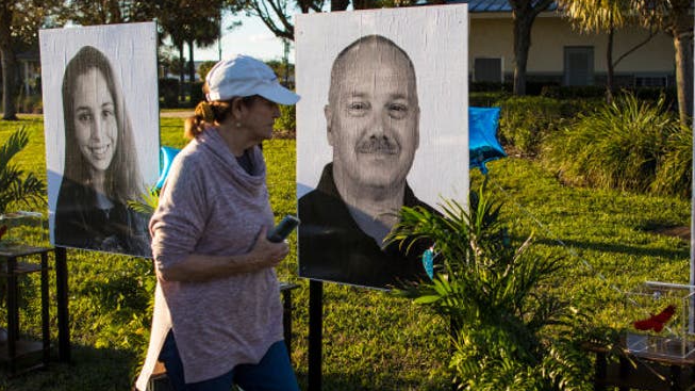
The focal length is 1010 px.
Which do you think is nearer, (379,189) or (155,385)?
(155,385)

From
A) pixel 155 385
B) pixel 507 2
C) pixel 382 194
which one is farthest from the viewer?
pixel 507 2

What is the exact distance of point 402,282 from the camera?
4683mm

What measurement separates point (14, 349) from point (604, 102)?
500 inches

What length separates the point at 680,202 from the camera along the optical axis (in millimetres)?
11690

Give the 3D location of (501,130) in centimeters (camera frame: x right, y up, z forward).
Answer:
(276, 116, 1808)

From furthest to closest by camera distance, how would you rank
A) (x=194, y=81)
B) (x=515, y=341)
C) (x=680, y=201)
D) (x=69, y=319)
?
(x=194, y=81) > (x=680, y=201) > (x=69, y=319) > (x=515, y=341)

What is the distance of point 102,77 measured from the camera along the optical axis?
5.89m

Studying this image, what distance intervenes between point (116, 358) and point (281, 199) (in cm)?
641

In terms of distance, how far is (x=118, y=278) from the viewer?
5.46 m

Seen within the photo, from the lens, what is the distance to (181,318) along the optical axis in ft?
10.4

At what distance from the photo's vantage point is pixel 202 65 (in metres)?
53.0

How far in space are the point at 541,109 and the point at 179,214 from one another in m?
14.6

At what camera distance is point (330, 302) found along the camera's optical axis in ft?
24.9

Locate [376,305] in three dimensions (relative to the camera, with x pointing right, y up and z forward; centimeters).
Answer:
(21, -81, 744)

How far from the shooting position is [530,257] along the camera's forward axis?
4258mm

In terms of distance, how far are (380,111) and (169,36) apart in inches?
1578

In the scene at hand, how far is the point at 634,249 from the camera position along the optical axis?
909cm

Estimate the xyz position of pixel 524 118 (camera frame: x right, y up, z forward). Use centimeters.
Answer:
(301, 131, 1721)

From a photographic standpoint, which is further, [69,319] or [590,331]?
[69,319]

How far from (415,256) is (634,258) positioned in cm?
457

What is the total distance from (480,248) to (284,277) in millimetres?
4529
